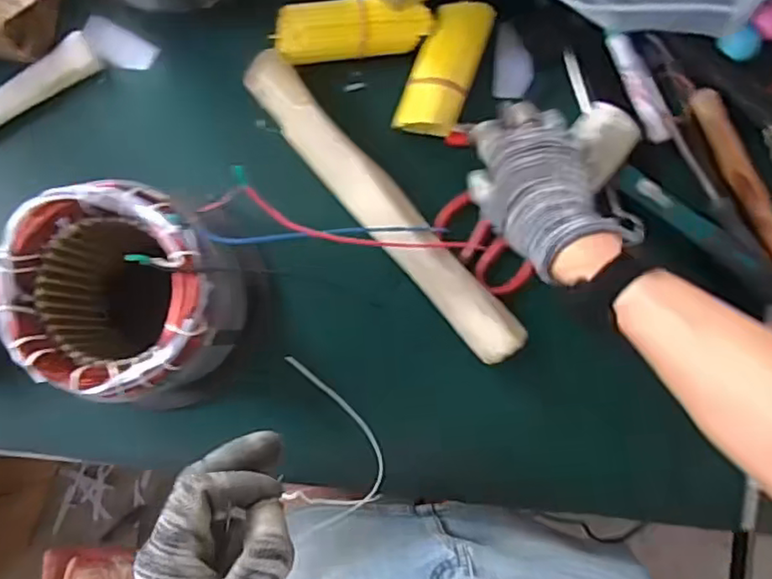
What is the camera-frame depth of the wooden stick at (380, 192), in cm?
56.1
